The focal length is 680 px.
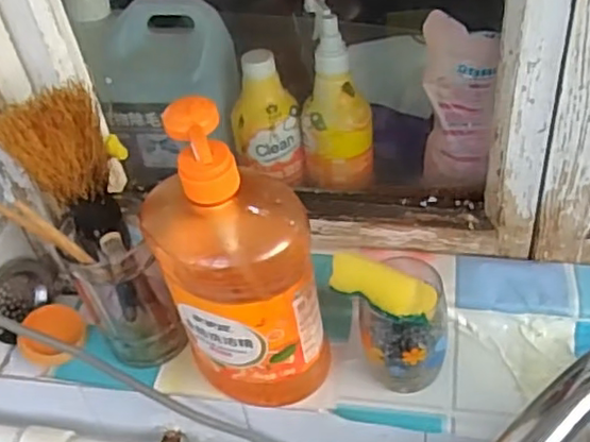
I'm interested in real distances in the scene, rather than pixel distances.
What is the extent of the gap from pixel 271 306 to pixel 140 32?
31.4 cm

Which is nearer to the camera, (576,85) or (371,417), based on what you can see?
(576,85)

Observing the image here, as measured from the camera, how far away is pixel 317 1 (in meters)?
0.60

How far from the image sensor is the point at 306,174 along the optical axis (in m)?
0.66

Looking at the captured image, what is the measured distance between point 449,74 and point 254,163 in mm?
197

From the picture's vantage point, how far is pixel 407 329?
1.628 feet

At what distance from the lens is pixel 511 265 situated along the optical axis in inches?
22.95

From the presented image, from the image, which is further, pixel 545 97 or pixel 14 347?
pixel 14 347

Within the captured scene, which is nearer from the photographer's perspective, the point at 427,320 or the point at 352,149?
the point at 427,320

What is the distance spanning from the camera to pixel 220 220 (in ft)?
1.51

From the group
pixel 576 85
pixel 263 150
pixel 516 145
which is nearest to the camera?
pixel 576 85

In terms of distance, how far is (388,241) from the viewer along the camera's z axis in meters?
0.61

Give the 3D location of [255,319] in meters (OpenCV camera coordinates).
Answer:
(-0.027, 0.067, 0.467)

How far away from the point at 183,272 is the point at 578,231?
0.33 meters

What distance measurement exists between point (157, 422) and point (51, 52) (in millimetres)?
331

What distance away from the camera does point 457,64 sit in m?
0.56

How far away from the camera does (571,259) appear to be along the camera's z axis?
1.905 ft

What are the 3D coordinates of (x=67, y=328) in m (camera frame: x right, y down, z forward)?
(-0.201, 0.096, 0.610)

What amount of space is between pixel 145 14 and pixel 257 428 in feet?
1.26

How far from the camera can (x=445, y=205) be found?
598 mm

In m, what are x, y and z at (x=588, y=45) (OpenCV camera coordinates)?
(0.197, -0.118, 0.450)

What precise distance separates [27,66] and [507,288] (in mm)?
436

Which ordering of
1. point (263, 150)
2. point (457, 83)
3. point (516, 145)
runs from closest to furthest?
1. point (516, 145)
2. point (457, 83)
3. point (263, 150)
